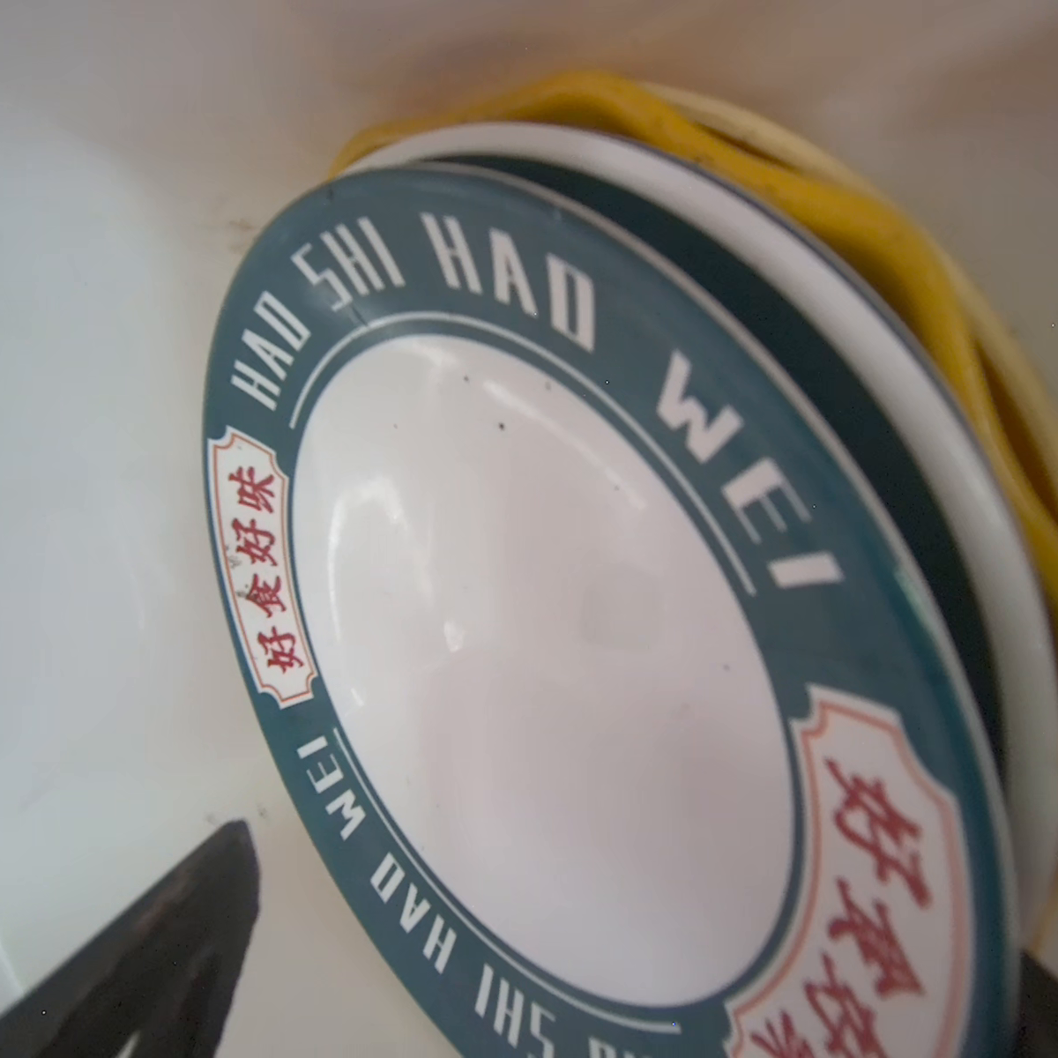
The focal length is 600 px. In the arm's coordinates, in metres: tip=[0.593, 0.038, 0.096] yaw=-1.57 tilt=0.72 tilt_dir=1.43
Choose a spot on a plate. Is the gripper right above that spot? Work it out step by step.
Plate: pixel (507, 523)
Spot straight below the gripper: (586, 804)
Gap right in the image ≈ -0.021 m
Gap up in the image ≈ 0.043 m
Image right, in the arm's axes = (cos(yaw), sin(yaw)) = (cos(-1.57), sin(-1.57)) = (0.001, -1.000)
Image up, in the arm's axes = (-sin(yaw), cos(yaw)) = (1.000, 0.001)
Move = gap right × image right + gap up × image up = -0.021 × (0.001, -1.000) + 0.043 × (1.000, 0.001) = (0.043, 0.021) m
New position = tip + move = (0.593, 0.038) + (0.043, 0.021) = (0.636, 0.059) m
Distance to move = √(0.043² + 0.021²) = 0.048 m
Lined up (within 0.02 m)? 0.048 ≥ 0.02, so no
